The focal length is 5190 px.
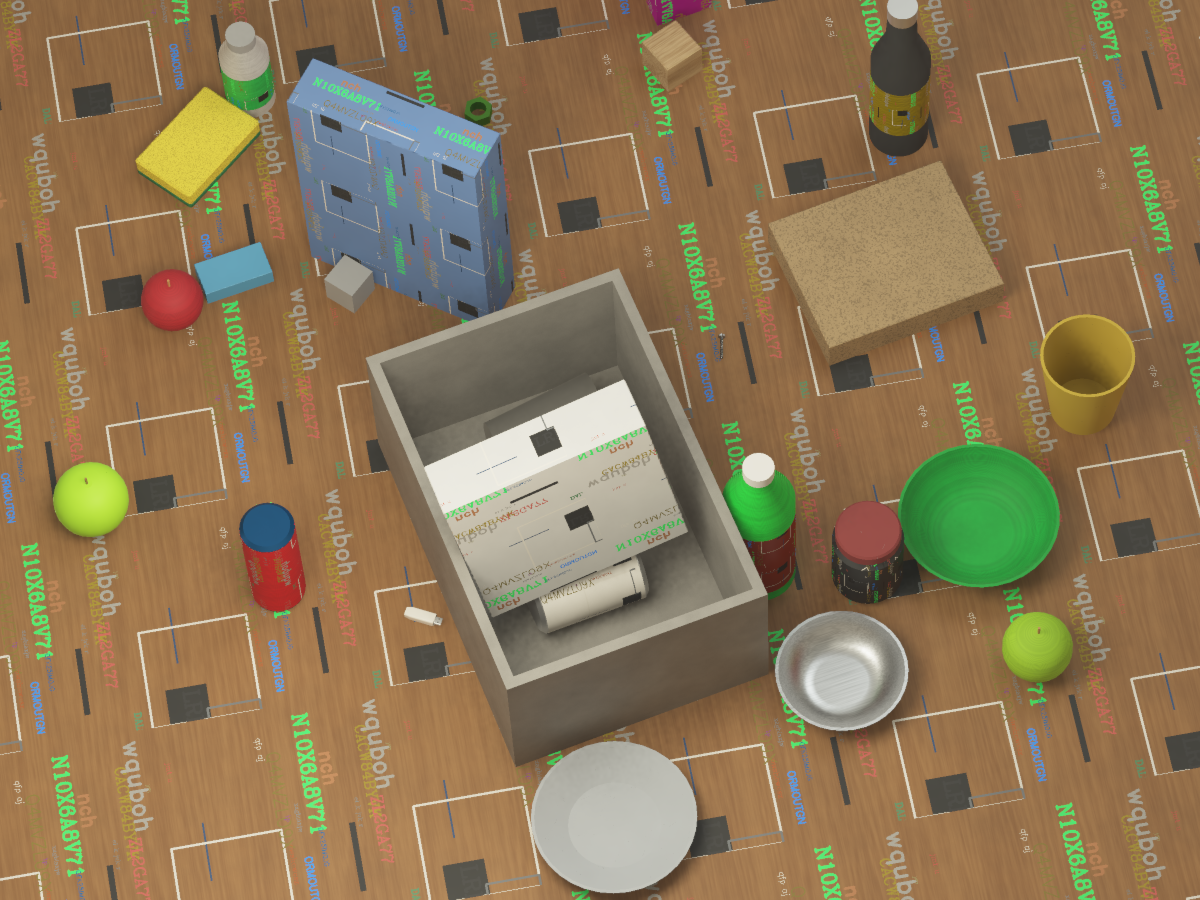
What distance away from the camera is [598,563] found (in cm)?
492.6

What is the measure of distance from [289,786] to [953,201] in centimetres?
89.5

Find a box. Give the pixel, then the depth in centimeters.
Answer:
(885, 262), 514.8 centimeters

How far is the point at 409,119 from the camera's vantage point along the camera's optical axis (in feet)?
16.216

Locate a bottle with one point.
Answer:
(765, 520)

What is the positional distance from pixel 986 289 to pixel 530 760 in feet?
2.184

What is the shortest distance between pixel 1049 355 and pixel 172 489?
0.868m

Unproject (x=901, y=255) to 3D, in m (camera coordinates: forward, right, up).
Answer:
(5.151, 0.299, 0.193)

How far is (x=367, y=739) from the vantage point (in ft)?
16.272

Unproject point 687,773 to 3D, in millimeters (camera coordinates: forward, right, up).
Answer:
(4932, 83, -307)

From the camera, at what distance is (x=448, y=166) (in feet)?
16.132

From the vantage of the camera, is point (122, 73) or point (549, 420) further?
point (122, 73)

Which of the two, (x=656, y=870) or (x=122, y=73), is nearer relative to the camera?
(x=656, y=870)

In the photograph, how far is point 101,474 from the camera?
16.511ft

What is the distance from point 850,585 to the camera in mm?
4979

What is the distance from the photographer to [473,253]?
504.4 cm

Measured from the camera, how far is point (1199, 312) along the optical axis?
5.152 m

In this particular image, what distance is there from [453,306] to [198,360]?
259 mm
